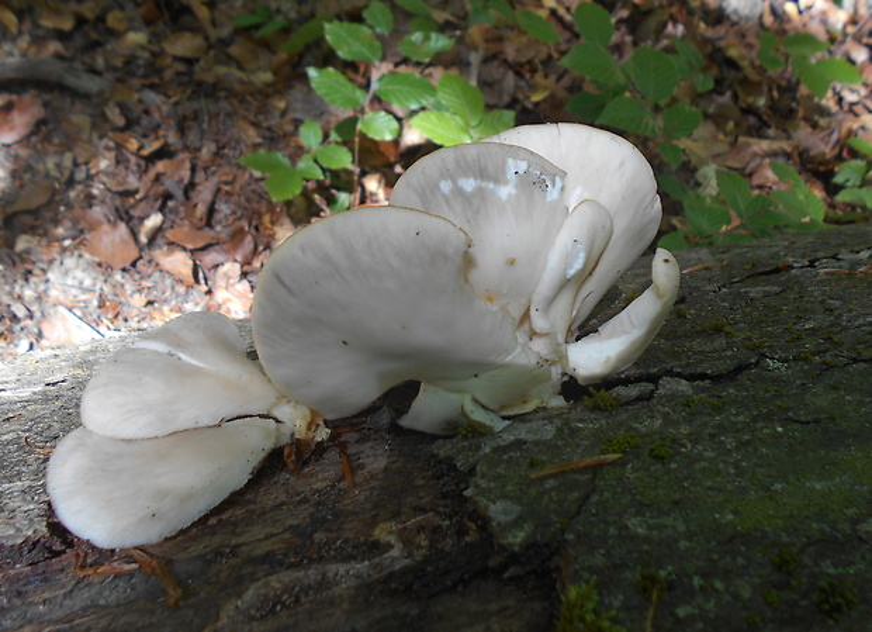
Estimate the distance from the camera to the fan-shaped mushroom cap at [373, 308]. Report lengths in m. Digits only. 0.226
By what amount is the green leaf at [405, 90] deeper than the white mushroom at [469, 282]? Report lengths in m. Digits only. 0.305
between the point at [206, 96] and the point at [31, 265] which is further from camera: point at [206, 96]
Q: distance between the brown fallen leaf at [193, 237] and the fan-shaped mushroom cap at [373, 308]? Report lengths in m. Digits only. 0.484
